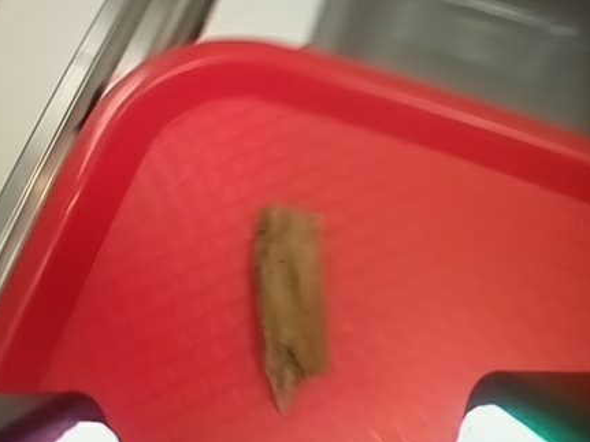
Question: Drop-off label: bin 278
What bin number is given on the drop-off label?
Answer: Bin 278

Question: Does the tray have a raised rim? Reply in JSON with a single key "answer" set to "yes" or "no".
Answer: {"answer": "yes"}

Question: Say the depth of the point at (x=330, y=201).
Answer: 17.3 cm.

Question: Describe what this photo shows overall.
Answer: A thin brown piece with a pointed lower end lies on a red tray with a textured surface and a raised rim. A metal edge and a blurry grey area are visible beyond the tray. Dark tips, likely the gripper's, show in the two bottom corners.

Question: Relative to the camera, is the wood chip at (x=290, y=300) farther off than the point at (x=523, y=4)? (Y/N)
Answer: N.

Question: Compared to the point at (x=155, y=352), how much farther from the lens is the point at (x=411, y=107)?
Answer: 2.4 cm.

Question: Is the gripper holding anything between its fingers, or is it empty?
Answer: Empty, with the fingers apart

